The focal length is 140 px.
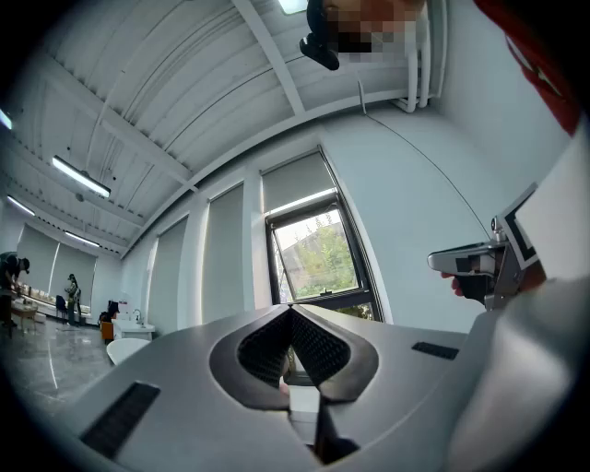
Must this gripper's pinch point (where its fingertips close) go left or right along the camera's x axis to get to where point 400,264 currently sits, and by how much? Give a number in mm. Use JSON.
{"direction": "right", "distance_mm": 537}

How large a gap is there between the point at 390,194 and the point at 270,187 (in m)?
1.10

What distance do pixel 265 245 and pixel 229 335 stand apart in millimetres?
1116

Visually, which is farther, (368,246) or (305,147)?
(305,147)

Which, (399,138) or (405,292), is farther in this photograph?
(399,138)

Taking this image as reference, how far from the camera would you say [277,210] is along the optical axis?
1.28 m

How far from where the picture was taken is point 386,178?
0.77 meters

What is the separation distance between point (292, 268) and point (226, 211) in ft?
3.36

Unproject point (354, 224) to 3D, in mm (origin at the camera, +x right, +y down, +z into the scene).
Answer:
(454, -95, 970)

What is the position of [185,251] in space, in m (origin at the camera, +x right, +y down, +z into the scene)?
(-1.240, 0.161, 1.383)

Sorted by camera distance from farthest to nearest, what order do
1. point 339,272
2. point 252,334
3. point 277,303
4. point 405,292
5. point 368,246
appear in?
point 339,272
point 277,303
point 368,246
point 405,292
point 252,334

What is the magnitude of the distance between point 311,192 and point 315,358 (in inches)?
48.00

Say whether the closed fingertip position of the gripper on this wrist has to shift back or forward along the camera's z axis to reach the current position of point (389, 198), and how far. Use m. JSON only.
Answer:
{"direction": "forward", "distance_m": 0.615}

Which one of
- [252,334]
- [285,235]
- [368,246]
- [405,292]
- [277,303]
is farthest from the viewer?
[285,235]

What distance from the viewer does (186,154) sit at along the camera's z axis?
135.9 cm

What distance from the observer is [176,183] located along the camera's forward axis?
1645 millimetres

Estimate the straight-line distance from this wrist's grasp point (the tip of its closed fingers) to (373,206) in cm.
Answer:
83.0

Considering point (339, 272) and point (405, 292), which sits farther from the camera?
point (339, 272)

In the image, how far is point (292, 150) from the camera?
1338 mm

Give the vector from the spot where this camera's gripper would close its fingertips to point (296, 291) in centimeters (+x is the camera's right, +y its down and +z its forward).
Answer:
(2.9, 48.5, 121.0)

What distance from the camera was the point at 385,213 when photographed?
2.321 feet

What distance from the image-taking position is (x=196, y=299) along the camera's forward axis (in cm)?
120.9

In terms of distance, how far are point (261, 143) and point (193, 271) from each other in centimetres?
164.6

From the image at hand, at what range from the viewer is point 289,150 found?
1334 mm

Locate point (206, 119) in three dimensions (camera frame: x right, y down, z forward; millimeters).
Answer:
(-912, -1260, 1075)

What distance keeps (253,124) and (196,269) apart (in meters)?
1.71

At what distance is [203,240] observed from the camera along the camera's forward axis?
59.63 inches
